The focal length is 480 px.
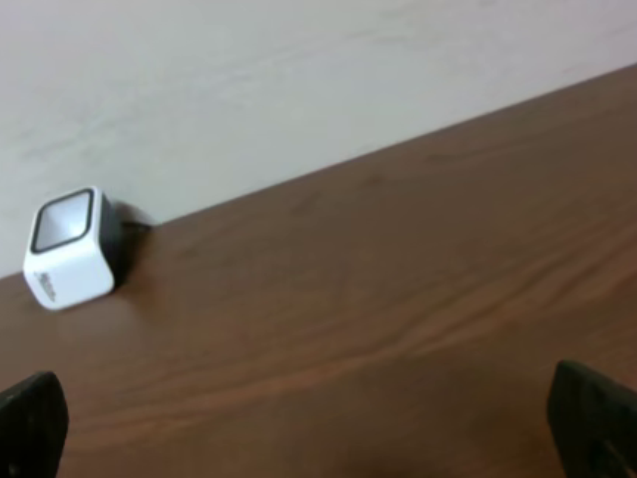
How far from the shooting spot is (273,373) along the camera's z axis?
0.335m

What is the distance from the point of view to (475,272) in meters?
0.358

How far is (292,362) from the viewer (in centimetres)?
33.7

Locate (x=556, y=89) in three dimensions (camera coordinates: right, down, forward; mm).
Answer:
(280, -176, 571)

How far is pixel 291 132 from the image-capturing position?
56.2cm

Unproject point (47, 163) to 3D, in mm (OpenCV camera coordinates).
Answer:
(-320, -90, 550)

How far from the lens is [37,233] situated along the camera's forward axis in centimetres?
50.0

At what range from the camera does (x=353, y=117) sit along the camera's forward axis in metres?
0.561

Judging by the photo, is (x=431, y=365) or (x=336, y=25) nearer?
(x=431, y=365)

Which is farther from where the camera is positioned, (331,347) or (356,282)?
(356,282)

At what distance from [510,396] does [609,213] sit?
0.186 metres

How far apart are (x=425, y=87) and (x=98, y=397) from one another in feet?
1.504

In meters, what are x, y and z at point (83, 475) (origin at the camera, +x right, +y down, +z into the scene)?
(-0.157, 0.158, 0.310)

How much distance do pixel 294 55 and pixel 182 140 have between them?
0.162m

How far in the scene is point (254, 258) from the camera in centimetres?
46.9

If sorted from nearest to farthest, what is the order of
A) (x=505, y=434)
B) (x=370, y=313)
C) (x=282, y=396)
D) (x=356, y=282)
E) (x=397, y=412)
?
(x=505, y=434) < (x=397, y=412) < (x=282, y=396) < (x=370, y=313) < (x=356, y=282)

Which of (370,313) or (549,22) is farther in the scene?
(549,22)

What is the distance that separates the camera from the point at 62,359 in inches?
16.81

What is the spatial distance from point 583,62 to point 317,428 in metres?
0.516

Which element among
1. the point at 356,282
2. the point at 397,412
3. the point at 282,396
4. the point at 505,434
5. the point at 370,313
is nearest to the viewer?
the point at 505,434

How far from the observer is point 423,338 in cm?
32.0

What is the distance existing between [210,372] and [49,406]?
278 mm

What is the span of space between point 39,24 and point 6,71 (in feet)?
0.215
